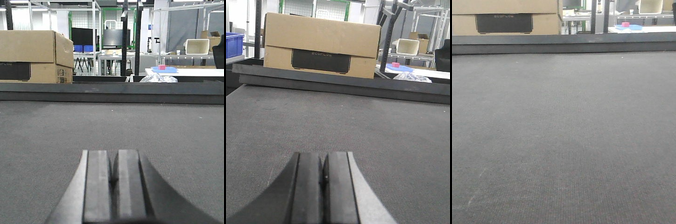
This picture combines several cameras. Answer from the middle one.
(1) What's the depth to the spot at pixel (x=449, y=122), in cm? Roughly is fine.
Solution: 78 cm.
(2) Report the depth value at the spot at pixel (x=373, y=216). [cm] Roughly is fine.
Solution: 8 cm.
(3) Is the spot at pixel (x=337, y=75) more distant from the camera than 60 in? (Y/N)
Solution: N.
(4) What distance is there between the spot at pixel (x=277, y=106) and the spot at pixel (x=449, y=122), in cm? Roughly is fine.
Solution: 55 cm.
